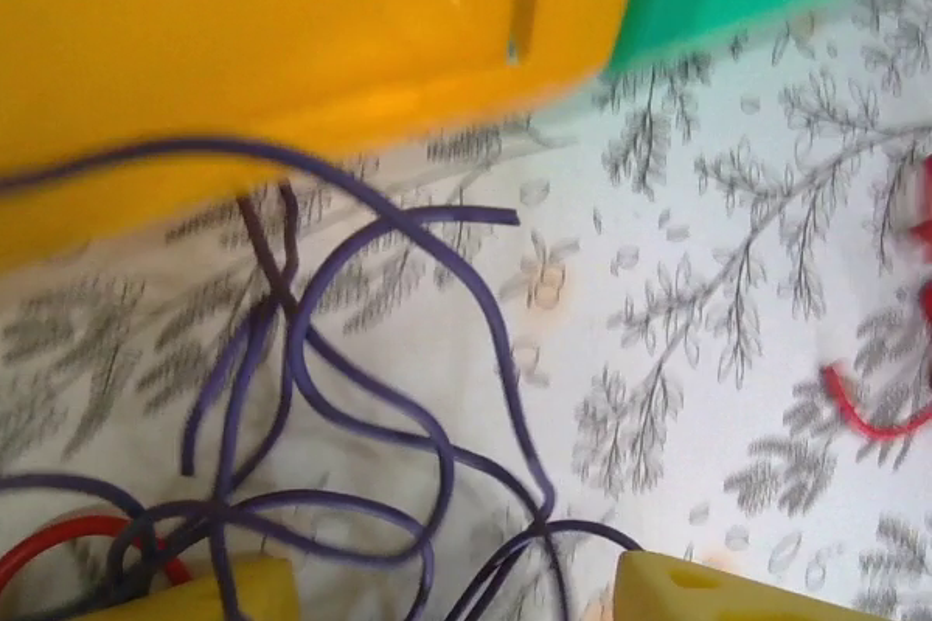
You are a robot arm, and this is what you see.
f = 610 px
Distance, please: fingertips to the yellow bin at (249, 84). (in millimetres) No need to be exact. Digits only.

74

